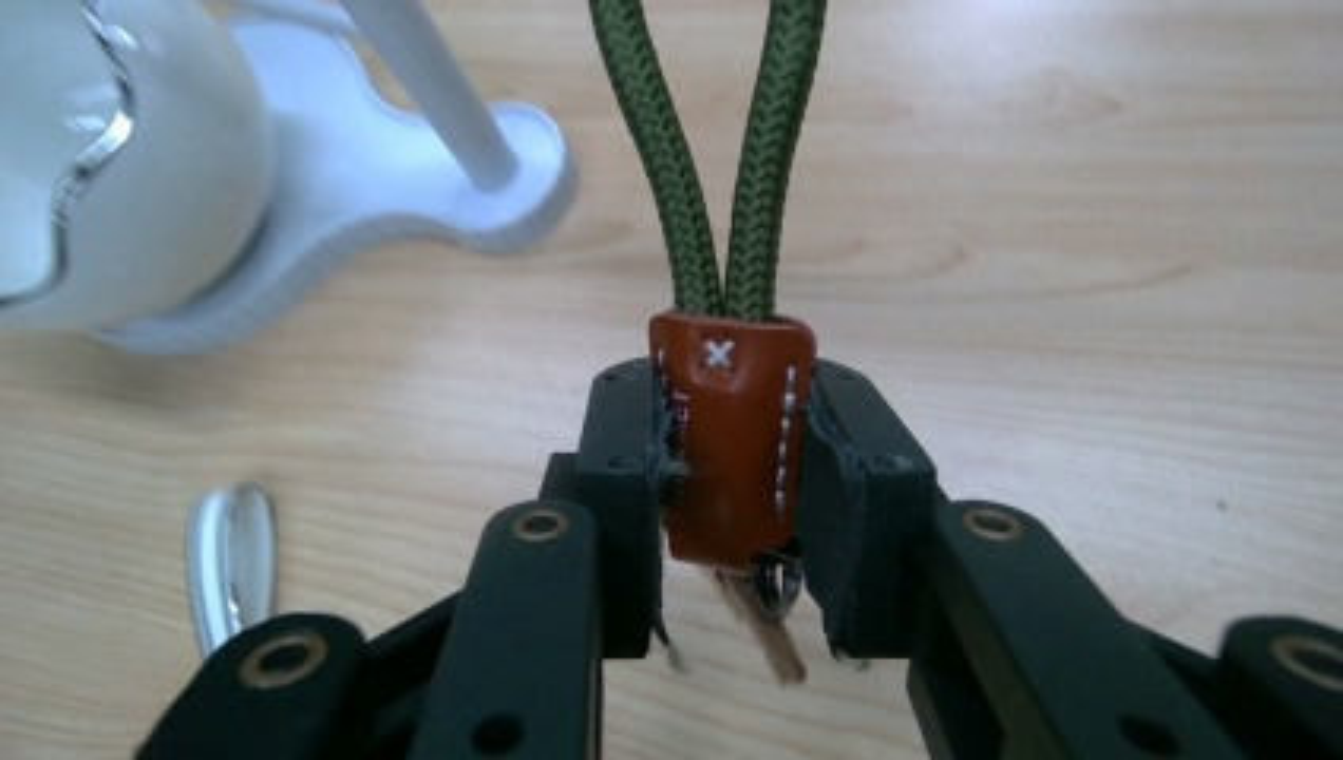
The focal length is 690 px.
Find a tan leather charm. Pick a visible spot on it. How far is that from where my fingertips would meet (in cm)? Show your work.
Where the fingertips would meet: at (724, 419), depth ≈ 11.2 cm
Tan leather charm: at (733, 365), depth ≈ 8.7 cm
Ahead = object depth - fingertip depth = 8.7 - 11.2 = -2.5 cm
Right of the fingertips ≈ -0.1 cm
Down from the fingertips ≈ -0.8 cm
Total distance = √(ahead² + right² + down²) = √((-2.5)² + (-0.1)² + (-0.8)²) = 2.6 cm
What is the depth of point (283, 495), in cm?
24.7
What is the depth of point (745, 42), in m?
0.28
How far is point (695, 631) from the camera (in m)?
0.20
